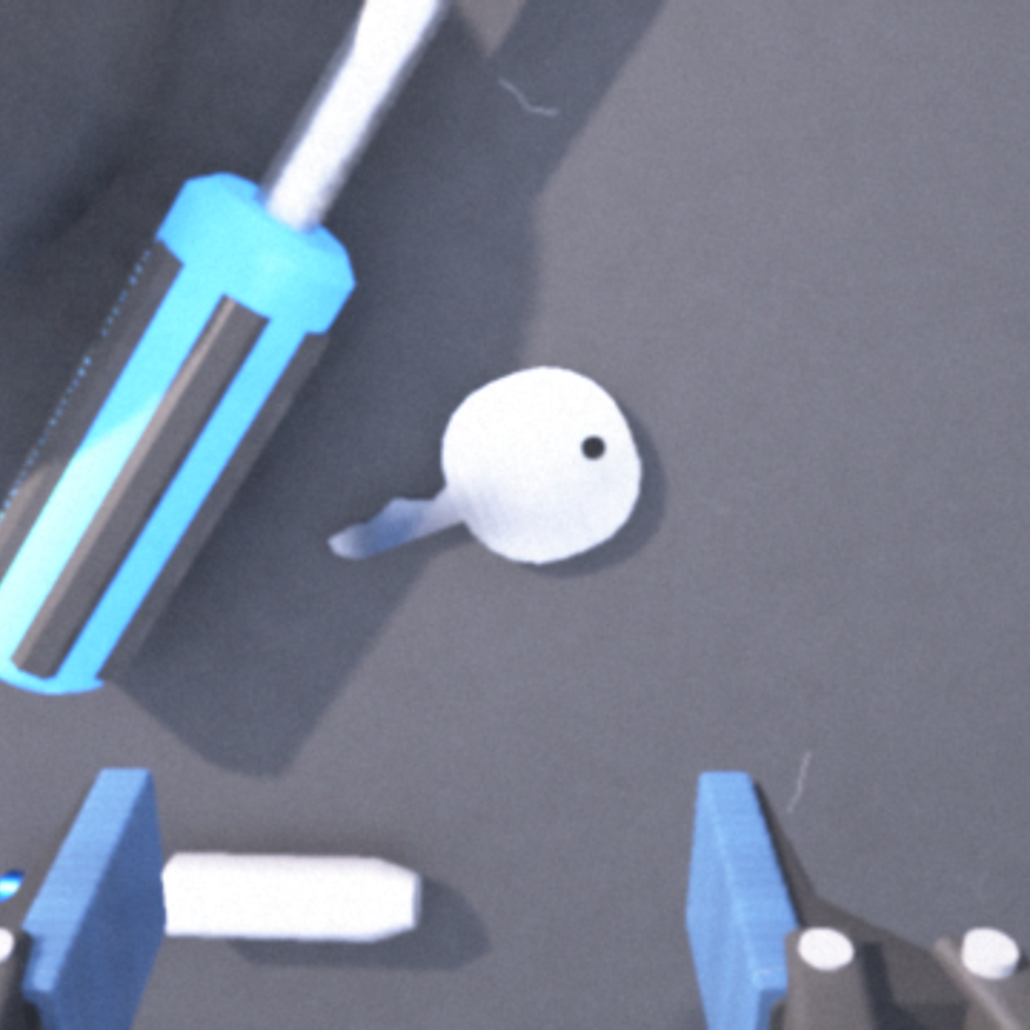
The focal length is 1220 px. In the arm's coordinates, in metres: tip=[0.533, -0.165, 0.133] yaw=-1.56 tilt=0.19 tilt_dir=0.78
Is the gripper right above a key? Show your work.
Key: at (522, 473)
Spot straight below the gripper: (493, 667)
Error right in the image ≈ 0.004 m
Error up in the image ≈ 0.033 m
Image right, in the arm's axes = (cos(yaw), sin(yaw)) = (cos(-1.56), sin(-1.56)) = (0.011, -1.000)
Image up, in the arm's axes = (-sin(yaw), cos(yaw)) = (1.000, 0.011)
Move = error right · image right + error up · image up = 0.004 · (0.011, -1.000) + 0.033 · (1.000, 0.011) = (0.033, -0.004) m
Goal = tip + move = (0.533, -0.165) + (0.033, -0.004) = (0.566, -0.169) m
Distance to move = √(0.033² + (-0.004)²) = 0.033 m
Lined up (within 0.02 m)? 0.033 ≥ 0.02, so no
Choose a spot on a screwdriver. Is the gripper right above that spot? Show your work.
Screwdriver: at (181, 387)
Spot straight below the gripper: (493, 667)
Error right in the image ≈ -0.037 m
Error up in the image ≈ 0.047 m
Image right, in the arm's axes = (cos(yaw), sin(yaw)) = (cos(-1.56), sin(-1.56)) = (0.011, -1.000)
Image up, in the arm's axes = (-sin(yaw), cos(yaw)) = (1.000, 0.011)
Move = error right · image right + error up · image up = -0.037 · (0.011, -1.000) + 0.047 · (1.000, 0.011) = (0.047, 0.038) m
Goal = tip + move = (0.533, -0.165) + (0.047, 0.038) = (0.580, -0.127) m
Distance to move = √(0.047² + 0.038²) = 0.060 m
Lined up (within 0.02 m)? 0.060 ≥ 0.02, so no
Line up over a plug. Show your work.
Plug: at (284, 896)
Spot straight below the gripper: (493, 667)
Error right in the image ≈ -0.031 m
Error up in the image ≈ -0.036 m
Image right, in the arm's axes = (cos(yaw), sin(yaw)) = (cos(-1.56), sin(-1.56)) = (0.011, -1.000)
Image up, in the arm's axes = (-sin(yaw), cos(yaw)) = (1.000, 0.011)
Move = error right · image right + error up · image up = -0.031 · (0.011, -1.000) + (-0.036) · (1.000, 0.011) = (-0.036, 0.031) m
Goal = tip + move = (0.533, -0.165) + (-0.036, 0.031) = (0.497, -0.134) m
Distance to move = √((-0.036)² + 0.031²) = 0.048 m
Already lined up (within 0.02 m)? 0.048 ≥ 0.02, so no
